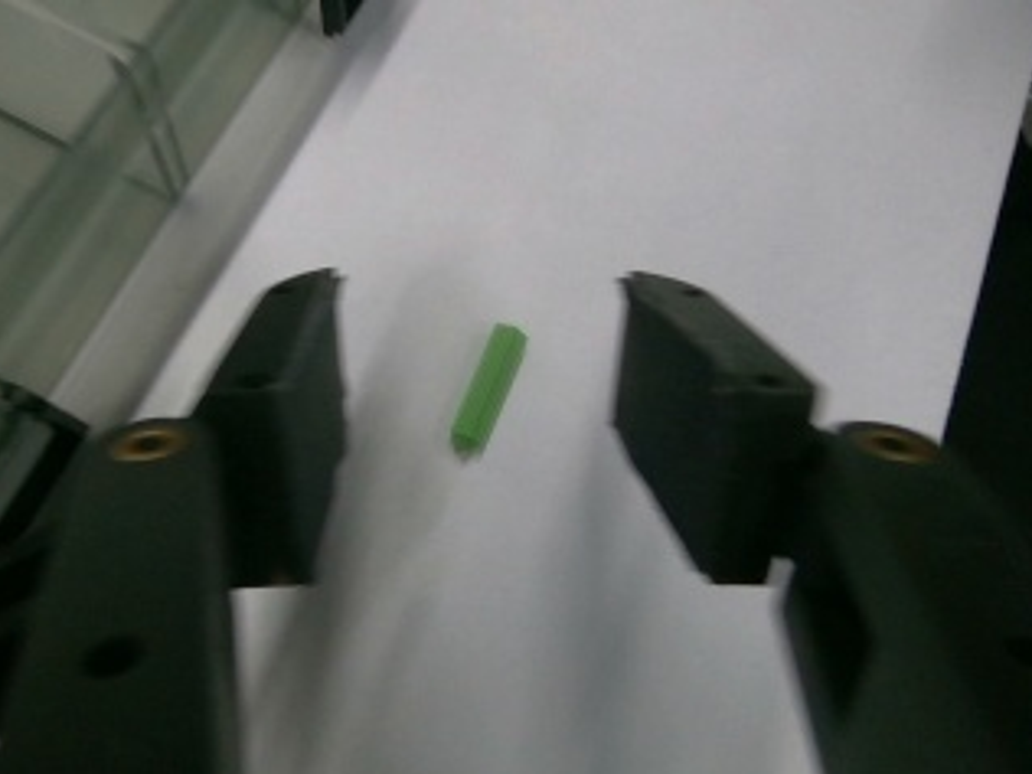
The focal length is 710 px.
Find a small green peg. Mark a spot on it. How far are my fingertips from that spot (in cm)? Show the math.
Where the fingertips would meet: at (472, 361), depth ≈ 10.8 cm
Small green peg: at (488, 387), depth ≈ 13.3 cm
Ahead = object depth − fingertip depth = 13.3 − 10.8 = 2.5 cm
Right of the fingertips ≈ 0.4 cm
Down from the fingertips ≈ 0.4 cm
Total distance = √(ahead² + right² + down²) = √(2.5² + 0.4² + 0.4²) = 2.6 cm
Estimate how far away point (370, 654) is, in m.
0.12
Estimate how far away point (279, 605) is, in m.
0.12
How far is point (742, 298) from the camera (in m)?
0.15
